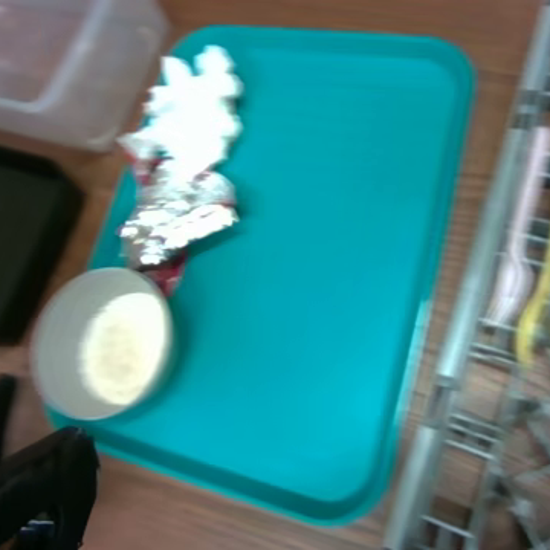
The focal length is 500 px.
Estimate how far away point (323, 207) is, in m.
0.431
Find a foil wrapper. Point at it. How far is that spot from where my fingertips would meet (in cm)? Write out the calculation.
Where the fingertips would meet: at (325, 455), depth ≈ 9.5 cm
Foil wrapper: at (184, 211), depth ≈ 42.5 cm
Ahead = object depth - fingertip depth = 42.5 - 9.5 = 33.0 cm
Right of the fingertips ≈ -12.2 cm
Down from the fingertips ≈ -8.8 cm
Total distance = sqrt(ahead^2 + right^2 + down^2) = sqrt(33.0^2 + (-12.2)^2 + (-8.8)^2) = 36.3 cm
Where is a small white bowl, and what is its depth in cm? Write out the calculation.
Location: (89, 292)
Opposite edges: (101, 269), (101, 417)
Size in the image = 417 - 269 = 148 px
Real size ≈ 12.0 cm
Depth = focal length * real size / size in the image = 500 * 12.0 / 148 = 40.5 cm
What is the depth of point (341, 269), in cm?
41.1
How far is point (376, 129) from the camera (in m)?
0.439
